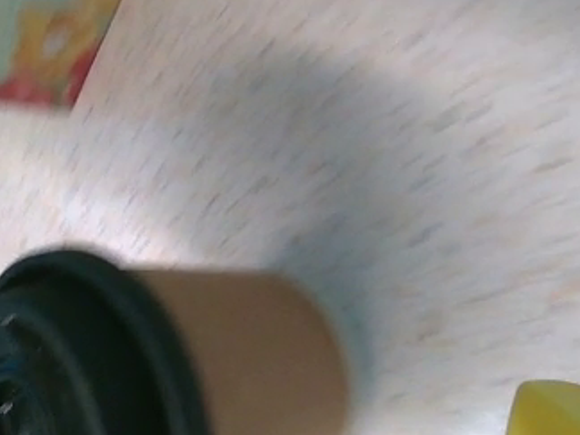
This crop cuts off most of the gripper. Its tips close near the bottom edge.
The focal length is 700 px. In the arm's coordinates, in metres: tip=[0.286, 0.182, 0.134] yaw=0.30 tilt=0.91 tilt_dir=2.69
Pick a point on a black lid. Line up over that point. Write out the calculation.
Black lid: pixel (79, 430)
Where the gripper would land: (529, 321)
Offset right in the image ≈ -0.056 m
Offset up in the image ≈ -0.016 m
Image right, in the arm's axes = (cos(yaw), sin(yaw)) = (cos(0.30), sin(0.30)) = (0.955, 0.296)
Image up, in the arm's axes = (-sin(yaw), cos(yaw)) = (-0.296, 0.955)
Move = offset right * image right + offset up * image up = -0.056 * (0.955, 0.296) + (-0.016) * (-0.296, 0.955) = (-0.049, -0.032) m
New position = tip + move = (0.286, 0.182) + (-0.049, -0.032) = (0.237, 0.150) m
Distance to move = sqrt((-0.049)^2 + (-0.032)^2) = 0.059 m
Lined up before the move (within 0.02 m)? 0.059 >= 0.02, so no
